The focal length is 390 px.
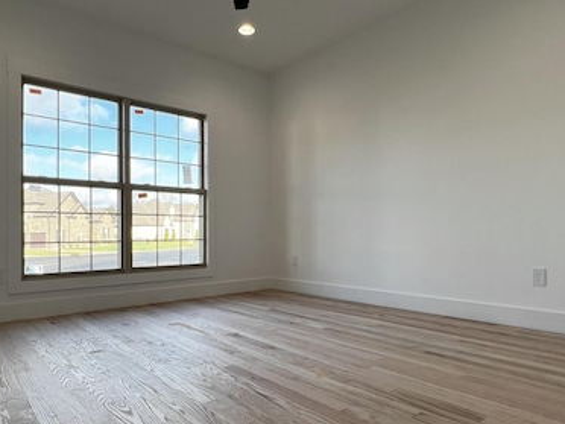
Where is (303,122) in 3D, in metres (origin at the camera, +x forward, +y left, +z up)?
(4.62, -0.23, 1.03)

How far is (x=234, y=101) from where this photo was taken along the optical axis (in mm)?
4771

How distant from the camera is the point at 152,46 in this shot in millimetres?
4106

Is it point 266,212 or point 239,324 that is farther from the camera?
point 266,212

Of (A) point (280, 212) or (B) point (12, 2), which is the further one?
(A) point (280, 212)

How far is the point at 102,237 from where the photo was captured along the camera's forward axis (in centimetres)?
377

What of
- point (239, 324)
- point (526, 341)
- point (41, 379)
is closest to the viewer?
point (41, 379)

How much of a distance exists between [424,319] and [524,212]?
1082 millimetres

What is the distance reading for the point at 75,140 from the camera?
3.66m

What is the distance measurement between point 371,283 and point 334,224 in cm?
75

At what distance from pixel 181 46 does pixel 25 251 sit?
2.59 metres

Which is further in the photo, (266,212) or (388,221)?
(266,212)

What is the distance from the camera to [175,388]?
1718mm

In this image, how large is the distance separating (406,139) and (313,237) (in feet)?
4.82

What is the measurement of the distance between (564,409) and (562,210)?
163cm

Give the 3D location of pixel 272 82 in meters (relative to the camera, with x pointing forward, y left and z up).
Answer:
(5.07, 0.13, 1.62)

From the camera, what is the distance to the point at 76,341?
2.51 m

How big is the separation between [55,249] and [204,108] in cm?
213

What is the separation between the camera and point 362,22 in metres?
3.91

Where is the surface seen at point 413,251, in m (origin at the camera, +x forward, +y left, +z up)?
(3.50, -1.17, -0.36)

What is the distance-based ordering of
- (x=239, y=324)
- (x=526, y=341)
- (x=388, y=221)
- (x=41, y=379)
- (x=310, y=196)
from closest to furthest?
(x=41, y=379)
(x=526, y=341)
(x=239, y=324)
(x=388, y=221)
(x=310, y=196)

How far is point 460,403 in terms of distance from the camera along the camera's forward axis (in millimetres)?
1569

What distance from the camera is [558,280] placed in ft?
8.80
